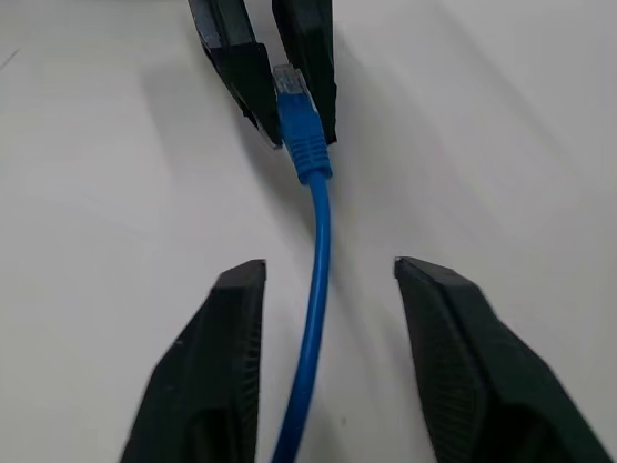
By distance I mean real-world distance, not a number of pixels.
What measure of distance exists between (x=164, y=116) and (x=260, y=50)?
0.076m

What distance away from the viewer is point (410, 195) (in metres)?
0.185

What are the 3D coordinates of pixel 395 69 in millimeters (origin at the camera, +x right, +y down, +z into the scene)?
(42, -79, 216)

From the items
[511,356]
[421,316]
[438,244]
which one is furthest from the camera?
[438,244]

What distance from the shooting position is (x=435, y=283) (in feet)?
0.266

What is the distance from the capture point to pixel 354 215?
177mm

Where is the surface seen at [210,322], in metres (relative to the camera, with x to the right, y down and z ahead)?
(-0.016, 0.015, 0.072)

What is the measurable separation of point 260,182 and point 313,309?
9.2 cm

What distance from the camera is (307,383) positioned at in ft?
0.301

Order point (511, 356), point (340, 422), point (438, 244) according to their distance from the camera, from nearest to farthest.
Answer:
point (511, 356)
point (340, 422)
point (438, 244)

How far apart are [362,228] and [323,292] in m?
0.074

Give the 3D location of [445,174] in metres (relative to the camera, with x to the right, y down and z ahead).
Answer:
(0.059, -0.024, 0.192)

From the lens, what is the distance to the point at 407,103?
0.680ft

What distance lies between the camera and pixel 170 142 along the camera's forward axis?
190 mm

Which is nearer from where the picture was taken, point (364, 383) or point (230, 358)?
point (230, 358)

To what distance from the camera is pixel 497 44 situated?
0.760ft

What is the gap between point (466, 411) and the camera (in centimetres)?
6.6

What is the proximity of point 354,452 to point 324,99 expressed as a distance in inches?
4.33

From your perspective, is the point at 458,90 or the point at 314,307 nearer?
the point at 314,307

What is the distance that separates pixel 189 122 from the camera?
19.5cm

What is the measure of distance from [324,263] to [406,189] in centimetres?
9.0

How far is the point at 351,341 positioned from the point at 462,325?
0.080 meters
